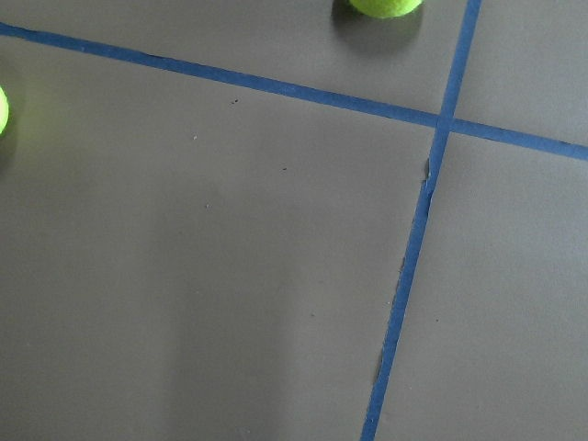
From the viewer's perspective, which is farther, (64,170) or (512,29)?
(64,170)

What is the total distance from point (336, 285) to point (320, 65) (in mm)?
169

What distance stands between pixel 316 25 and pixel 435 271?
0.683 feet

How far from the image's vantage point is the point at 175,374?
1.104 ft

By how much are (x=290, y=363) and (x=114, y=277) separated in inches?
6.11

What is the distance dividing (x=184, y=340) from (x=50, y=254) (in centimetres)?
12.9

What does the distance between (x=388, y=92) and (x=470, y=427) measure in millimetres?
263

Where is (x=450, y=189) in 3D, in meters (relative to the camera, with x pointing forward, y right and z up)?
(0.320, 0.117, 0.022)

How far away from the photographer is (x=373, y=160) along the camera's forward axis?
0.323 meters

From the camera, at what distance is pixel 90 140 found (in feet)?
1.106

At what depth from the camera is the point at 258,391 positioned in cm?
33.3

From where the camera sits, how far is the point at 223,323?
33.3 centimetres

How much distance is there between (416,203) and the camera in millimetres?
322

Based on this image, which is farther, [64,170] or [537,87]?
[64,170]

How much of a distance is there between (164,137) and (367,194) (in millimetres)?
164

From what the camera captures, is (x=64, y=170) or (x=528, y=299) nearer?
(x=528, y=299)

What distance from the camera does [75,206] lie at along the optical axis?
1.112ft

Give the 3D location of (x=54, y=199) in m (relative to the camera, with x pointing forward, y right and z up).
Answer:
(0.340, -0.193, 0.015)

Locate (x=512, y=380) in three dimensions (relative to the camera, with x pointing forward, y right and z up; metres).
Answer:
(0.320, 0.164, -0.122)

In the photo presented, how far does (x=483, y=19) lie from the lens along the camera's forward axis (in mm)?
316

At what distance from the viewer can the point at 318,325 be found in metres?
0.329
